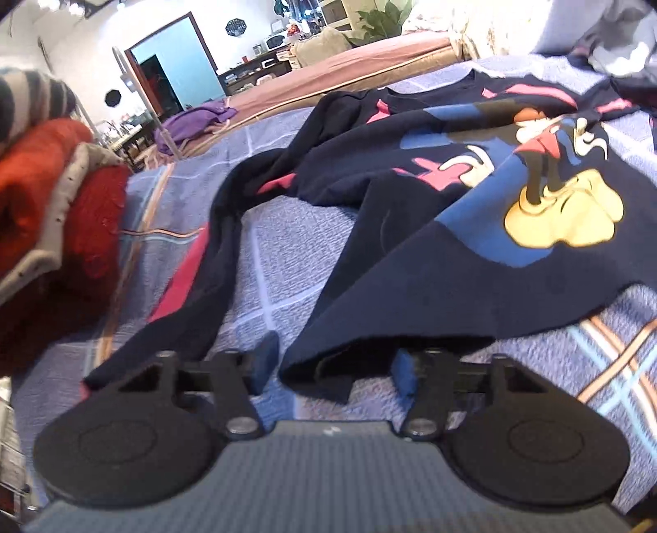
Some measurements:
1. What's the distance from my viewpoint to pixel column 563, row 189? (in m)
Roughly 0.167 m.
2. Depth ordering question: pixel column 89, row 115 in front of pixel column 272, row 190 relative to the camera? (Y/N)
N
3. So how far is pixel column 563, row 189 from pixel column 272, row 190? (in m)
Estimated: 0.268 m.
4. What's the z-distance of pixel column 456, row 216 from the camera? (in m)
It's about 0.149 m away.
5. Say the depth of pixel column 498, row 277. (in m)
Roughly 0.145 m from the viewpoint.
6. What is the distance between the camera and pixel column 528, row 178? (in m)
0.166 m from the camera.
